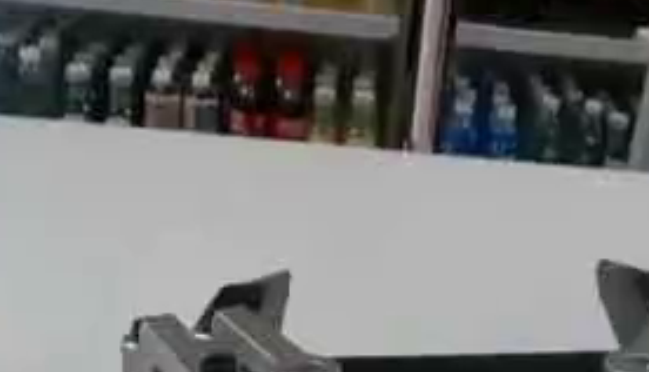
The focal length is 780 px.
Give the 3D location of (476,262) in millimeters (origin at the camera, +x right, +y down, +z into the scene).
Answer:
(98, 49, 497)

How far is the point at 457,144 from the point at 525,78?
0.229 metres

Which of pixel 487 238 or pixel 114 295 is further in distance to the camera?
pixel 487 238

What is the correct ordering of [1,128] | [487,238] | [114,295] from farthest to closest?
1. [1,128]
2. [487,238]
3. [114,295]

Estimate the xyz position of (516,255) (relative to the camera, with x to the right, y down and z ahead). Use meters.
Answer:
(0.127, 0.046, 0.507)

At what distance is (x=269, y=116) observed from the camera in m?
1.425

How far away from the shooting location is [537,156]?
1.436m

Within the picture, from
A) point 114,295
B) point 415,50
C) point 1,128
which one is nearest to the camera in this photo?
point 114,295

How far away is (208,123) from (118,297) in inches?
39.79

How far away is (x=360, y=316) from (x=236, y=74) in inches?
40.78

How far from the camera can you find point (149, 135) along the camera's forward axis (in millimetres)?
637

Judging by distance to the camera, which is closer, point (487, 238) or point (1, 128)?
point (487, 238)

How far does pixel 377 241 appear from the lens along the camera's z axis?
0.510m

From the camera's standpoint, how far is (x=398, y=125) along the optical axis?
1.338 m

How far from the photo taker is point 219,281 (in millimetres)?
461

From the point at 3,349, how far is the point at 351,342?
0.545 ft

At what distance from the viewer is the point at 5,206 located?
521 millimetres

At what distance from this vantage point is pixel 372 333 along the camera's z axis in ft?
1.391

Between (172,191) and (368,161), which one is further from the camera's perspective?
(368,161)

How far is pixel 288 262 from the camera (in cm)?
48.4

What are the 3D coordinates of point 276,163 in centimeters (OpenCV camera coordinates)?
(-3.5, -1.8, 60.7)

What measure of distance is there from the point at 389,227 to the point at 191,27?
1154 millimetres

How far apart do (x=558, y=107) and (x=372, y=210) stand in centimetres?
95.4
